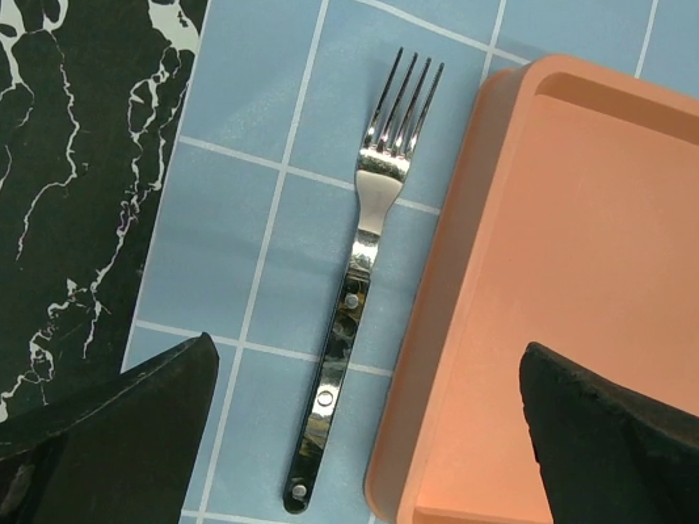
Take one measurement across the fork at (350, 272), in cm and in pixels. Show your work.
True size ≈ 21.1 cm
Edges: (283, 491), (418, 55)
Size in pixels = √((418 − 283)² + (491 − 55)²) = 456 px
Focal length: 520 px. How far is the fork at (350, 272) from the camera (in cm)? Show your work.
Depth = focal length × true size ÷ size in pixels = 520 × 21.1 ÷ 456 = 24.1 cm
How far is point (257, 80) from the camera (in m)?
0.224
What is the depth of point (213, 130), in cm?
22.2
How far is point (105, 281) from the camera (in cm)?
21.8
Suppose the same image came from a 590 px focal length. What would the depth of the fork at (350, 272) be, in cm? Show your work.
Depth = focal length × true size ÷ size in pixels = 590 × 21.1 ÷ 456 = 27.3 cm
